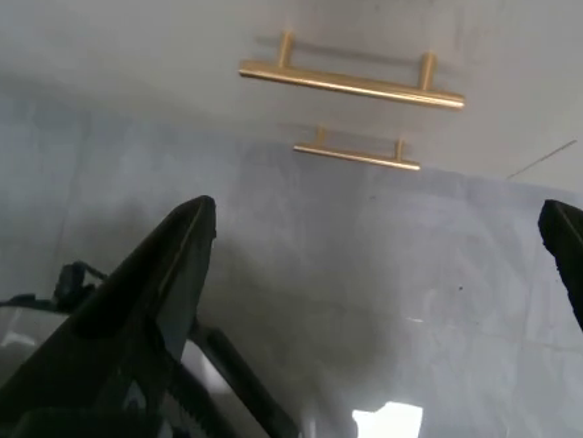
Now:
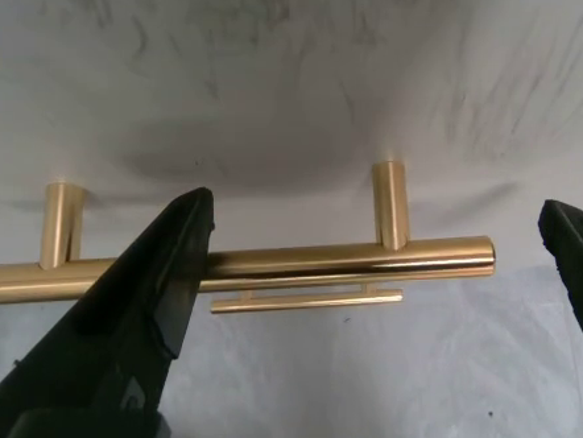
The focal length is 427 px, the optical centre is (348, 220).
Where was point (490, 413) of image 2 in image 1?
[460, 287]
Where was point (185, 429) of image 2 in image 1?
[242, 245]
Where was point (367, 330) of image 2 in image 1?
[387, 208]
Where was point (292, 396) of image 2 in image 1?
[322, 241]
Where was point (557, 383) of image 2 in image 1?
[516, 278]
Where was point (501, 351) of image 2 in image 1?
[482, 246]
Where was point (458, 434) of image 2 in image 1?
[433, 295]
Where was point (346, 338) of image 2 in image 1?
[370, 210]
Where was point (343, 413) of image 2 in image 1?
[356, 261]
